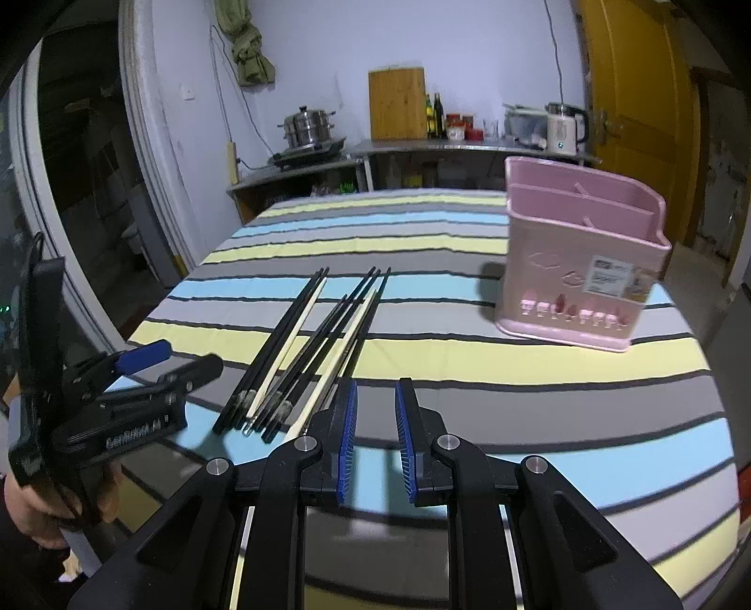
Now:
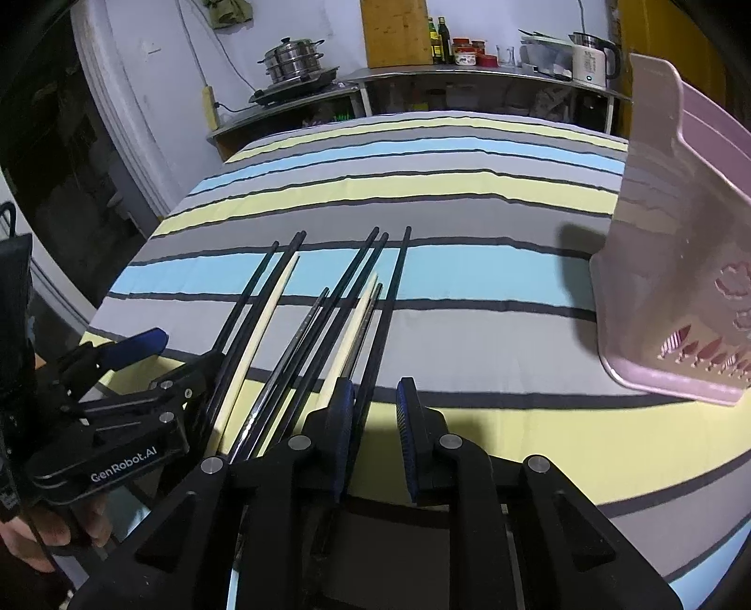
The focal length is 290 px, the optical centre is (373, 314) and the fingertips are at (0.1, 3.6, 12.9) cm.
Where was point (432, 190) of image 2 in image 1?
[409, 246]
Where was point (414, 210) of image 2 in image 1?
[396, 257]
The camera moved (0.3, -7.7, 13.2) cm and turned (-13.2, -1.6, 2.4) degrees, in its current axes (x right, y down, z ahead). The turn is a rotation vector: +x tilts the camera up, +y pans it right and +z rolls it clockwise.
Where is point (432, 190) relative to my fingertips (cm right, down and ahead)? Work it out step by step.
Match in image 1: (409, 246)
Lens distortion: too large to triangulate
Depth ≈ 22.0 cm
Right of the camera ≈ 4.9 cm
Down from the camera ≈ -10.2 cm
From the fingertips = (right, down, depth) − fingertips = (4.9, -10.2, 22.0) − (0.1, 3.6, 12.9) = (4.8, -13.8, 9.1) cm
Between the fingers? no
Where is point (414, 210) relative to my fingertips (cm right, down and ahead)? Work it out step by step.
Match in image 1: (396, 257)
Lens distortion: too large to triangulate
Depth ≈ 20.7 cm
Right of the camera ≈ 3.1 cm
Down from the camera ≈ -7.8 cm
From the fingertips = (right, down, depth) − fingertips = (3.1, -7.8, 20.7) − (0.1, 3.6, 12.9) = (3.0, -11.4, 7.8) cm
Between the fingers? no
